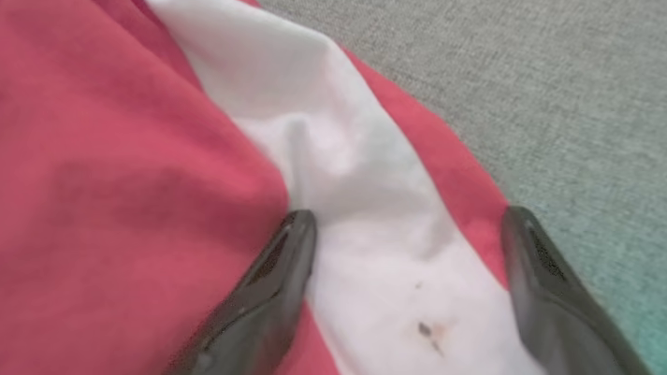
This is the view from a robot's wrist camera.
How far off is point <348, 357> from whoever took this picture, in centimetres? Digits only.
8.7
Along the viewing direction, how far away is point <236, 359>, in centimetres? Digits only.
7.5
how much further back is point <507, 0> compared to point <336, 212>
Give it in centimetres. Digits only.
2.5
What distance is point <335, 67> from the camera at, in centimetres? Digits only.
11.5
Less than 7.8 centimetres between the lens and point <407, 82>?
No.
